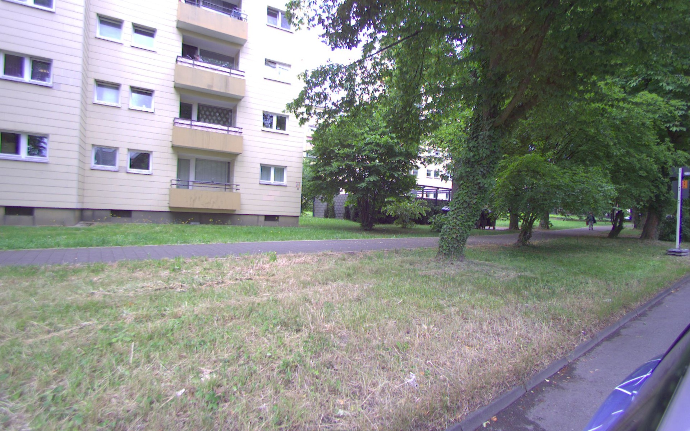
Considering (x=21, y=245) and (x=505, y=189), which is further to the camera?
(x=505, y=189)

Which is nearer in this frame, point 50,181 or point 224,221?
point 50,181

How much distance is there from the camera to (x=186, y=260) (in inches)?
278

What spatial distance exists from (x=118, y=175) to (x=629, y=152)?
63.1 ft

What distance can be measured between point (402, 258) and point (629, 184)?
8.85m

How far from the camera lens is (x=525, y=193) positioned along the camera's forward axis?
10.1 m

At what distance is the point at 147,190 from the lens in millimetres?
15801

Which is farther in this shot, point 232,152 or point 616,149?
point 232,152

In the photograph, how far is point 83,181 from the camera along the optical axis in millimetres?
14605

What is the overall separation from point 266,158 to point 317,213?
38.0 feet

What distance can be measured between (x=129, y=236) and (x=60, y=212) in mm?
4788

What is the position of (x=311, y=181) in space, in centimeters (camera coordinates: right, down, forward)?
(-141, -141, 1764)

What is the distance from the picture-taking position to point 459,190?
7.63m

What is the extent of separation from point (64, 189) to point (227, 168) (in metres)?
8.41

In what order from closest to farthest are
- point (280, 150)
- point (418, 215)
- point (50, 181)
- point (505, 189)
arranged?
point (505, 189), point (50, 181), point (280, 150), point (418, 215)

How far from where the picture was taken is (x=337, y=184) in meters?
17.8

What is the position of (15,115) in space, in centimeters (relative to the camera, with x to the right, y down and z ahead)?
(-1134, -323, 1245)

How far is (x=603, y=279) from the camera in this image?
274 inches

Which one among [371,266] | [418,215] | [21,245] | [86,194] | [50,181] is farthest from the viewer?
[418,215]

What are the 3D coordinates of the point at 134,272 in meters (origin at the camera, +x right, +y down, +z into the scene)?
(-3.42, 0.97, 5.95)

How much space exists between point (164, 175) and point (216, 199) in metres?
2.50

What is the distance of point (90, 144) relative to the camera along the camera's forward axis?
14744mm

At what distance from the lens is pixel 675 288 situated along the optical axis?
24.4 ft
